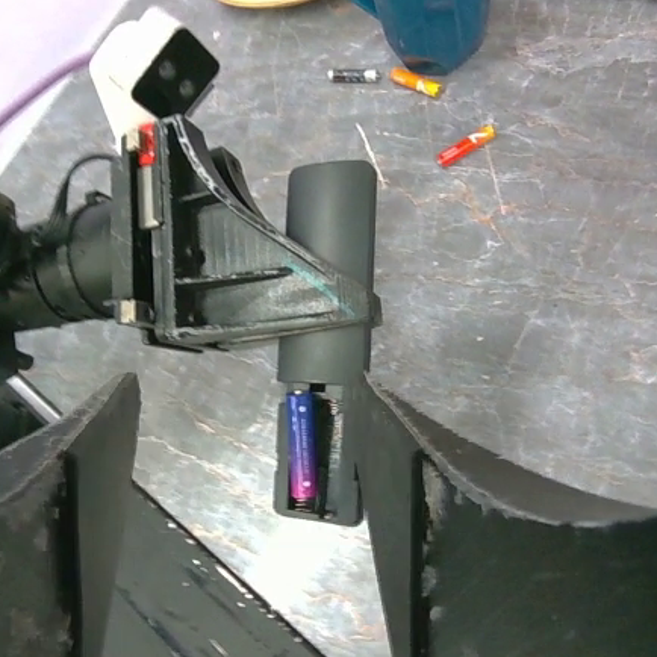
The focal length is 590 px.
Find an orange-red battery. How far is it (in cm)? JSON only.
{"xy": [477, 140], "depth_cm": 42.5}
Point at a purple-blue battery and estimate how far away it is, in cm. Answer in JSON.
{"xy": [303, 457], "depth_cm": 23.6}
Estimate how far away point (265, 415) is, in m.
0.424
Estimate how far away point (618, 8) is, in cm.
42.8
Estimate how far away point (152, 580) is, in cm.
41.0
